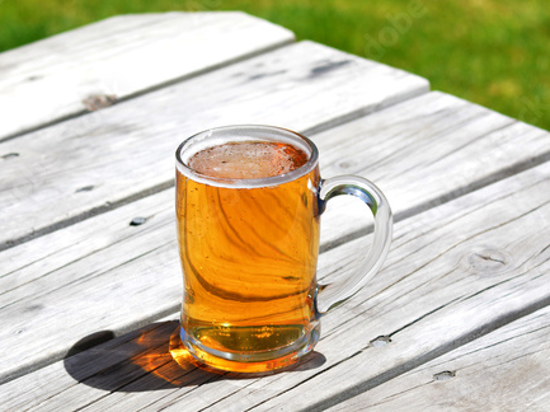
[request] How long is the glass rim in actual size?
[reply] 8.0 centimetres
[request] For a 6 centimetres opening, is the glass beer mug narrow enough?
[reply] no
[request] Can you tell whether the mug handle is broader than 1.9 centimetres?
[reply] yes
